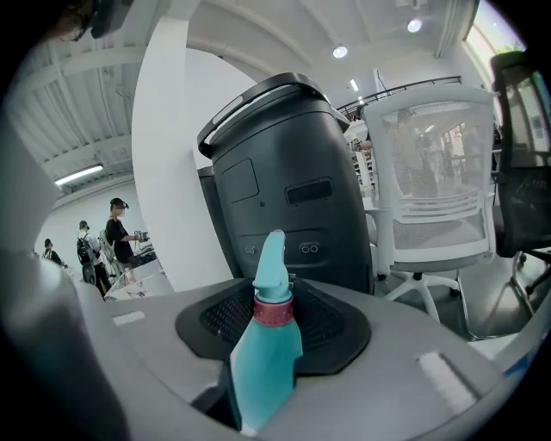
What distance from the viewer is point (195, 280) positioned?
42.3 cm

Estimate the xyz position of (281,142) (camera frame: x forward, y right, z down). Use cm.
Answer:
(32.9, 1.6, -20.1)

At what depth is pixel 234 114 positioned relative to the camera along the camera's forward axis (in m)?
0.373

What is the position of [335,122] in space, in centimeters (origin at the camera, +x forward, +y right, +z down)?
(30.8, 17.0, -26.8)

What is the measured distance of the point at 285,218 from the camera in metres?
0.376

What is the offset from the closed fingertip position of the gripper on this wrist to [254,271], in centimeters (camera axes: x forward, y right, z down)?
(38.4, -8.0, 16.9)

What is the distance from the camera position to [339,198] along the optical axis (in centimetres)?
31.5

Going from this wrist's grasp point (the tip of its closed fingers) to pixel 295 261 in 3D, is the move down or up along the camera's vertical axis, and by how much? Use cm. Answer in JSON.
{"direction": "down", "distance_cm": 9.0}

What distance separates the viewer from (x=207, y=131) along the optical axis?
35.9 centimetres

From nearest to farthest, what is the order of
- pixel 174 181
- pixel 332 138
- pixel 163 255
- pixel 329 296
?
1. pixel 329 296
2. pixel 332 138
3. pixel 163 255
4. pixel 174 181

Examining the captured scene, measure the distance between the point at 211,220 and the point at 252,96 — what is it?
0.451 m

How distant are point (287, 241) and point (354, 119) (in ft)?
18.988

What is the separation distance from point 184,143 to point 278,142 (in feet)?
1.303

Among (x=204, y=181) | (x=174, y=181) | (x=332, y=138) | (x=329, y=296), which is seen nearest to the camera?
(x=329, y=296)

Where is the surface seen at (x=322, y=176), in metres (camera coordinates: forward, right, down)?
(0.313, 0.118, -0.102)

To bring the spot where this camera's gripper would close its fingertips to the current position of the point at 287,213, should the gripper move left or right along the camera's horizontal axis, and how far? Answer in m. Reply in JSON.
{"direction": "right", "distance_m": 0.040}

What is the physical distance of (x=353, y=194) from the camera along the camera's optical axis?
32.2 centimetres

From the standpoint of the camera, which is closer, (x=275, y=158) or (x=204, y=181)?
(x=275, y=158)

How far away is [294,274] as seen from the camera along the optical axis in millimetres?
403

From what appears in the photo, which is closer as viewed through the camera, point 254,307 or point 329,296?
point 329,296

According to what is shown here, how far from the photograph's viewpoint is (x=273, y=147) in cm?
34.1

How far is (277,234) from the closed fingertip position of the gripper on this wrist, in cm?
3.8

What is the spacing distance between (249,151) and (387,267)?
57.8cm

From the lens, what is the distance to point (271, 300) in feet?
0.284

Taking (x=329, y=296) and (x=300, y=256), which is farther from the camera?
(x=300, y=256)

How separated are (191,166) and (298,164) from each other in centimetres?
41.5

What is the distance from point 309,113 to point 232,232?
49.8 centimetres
